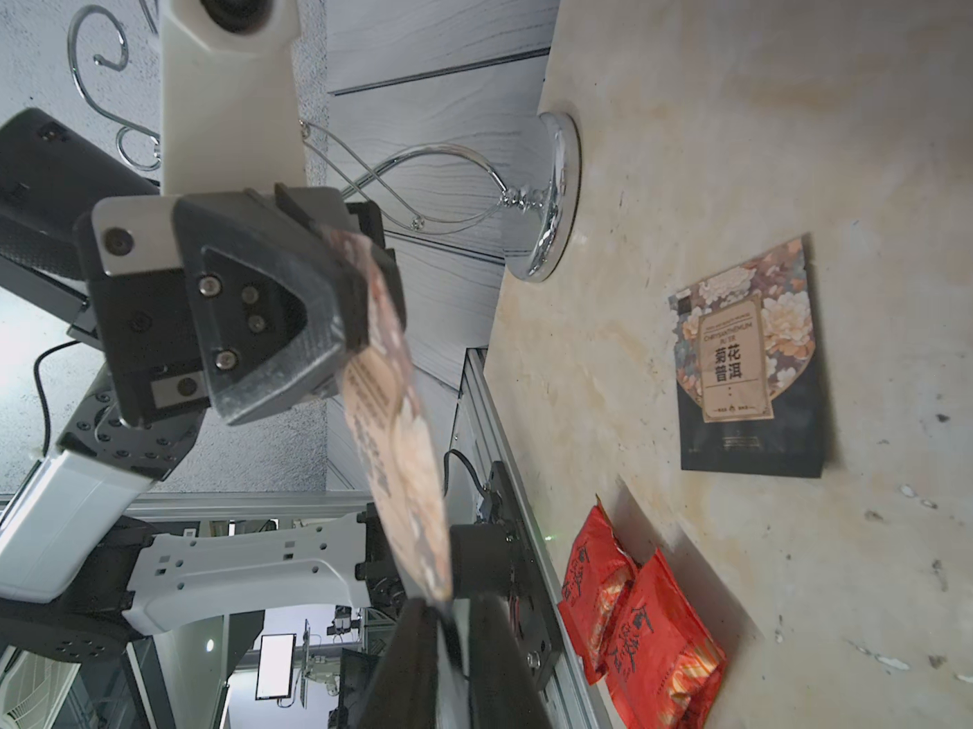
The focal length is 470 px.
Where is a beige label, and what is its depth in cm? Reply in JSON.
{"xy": [733, 363], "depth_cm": 21.6}
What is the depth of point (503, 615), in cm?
7.9
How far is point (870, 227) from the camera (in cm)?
16.1
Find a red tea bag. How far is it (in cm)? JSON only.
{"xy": [664, 661], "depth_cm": 22.3}
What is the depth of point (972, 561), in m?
0.130
